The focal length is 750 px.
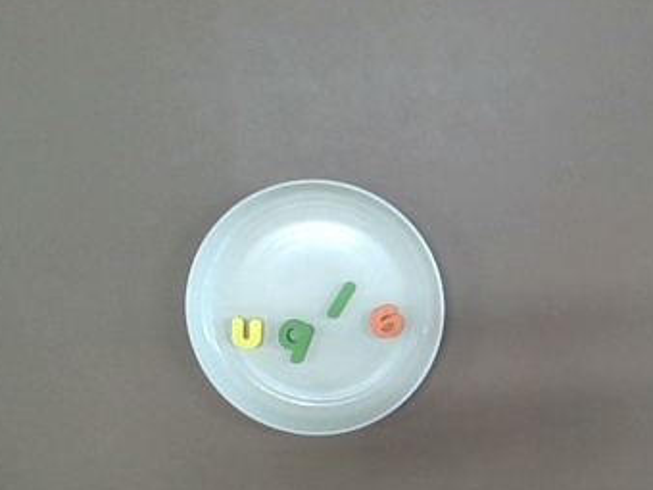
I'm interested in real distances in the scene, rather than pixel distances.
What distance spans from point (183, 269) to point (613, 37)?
381 mm

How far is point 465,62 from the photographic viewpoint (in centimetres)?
57.0

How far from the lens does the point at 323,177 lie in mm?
591

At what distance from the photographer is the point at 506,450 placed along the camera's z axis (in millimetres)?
587

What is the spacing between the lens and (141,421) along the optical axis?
62.4 cm

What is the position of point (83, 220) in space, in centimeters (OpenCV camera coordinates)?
(-19.0, -1.9, 61.7)

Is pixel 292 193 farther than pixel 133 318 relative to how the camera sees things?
No

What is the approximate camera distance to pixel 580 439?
1.897ft

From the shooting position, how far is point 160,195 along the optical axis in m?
0.608

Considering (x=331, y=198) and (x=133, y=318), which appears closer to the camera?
(x=331, y=198)

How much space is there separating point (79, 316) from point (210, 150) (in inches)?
6.73

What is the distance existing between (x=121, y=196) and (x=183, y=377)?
0.498ft

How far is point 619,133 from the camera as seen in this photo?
55.8 centimetres

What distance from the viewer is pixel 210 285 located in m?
0.595

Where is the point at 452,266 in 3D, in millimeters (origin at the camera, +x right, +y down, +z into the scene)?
(100, 17, 583)

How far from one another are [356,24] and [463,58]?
86 mm

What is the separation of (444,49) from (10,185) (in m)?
0.357

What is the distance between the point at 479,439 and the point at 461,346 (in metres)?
0.078

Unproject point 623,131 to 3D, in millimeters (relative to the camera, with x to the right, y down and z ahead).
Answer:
(230, -88, 558)

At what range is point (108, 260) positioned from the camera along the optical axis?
61.7cm
